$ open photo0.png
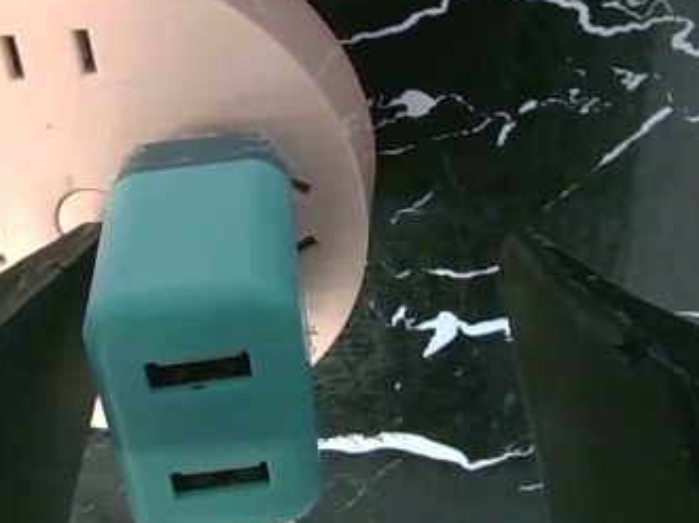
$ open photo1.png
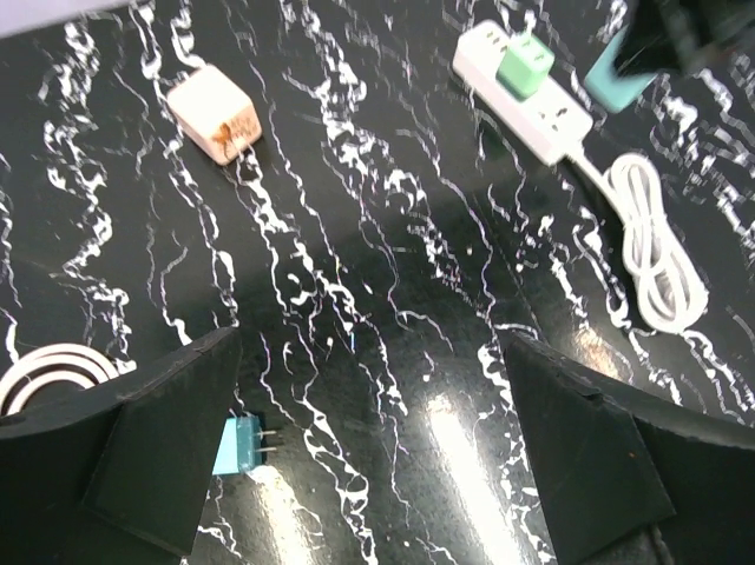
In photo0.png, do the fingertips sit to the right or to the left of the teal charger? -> Right
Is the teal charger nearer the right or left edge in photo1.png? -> Right
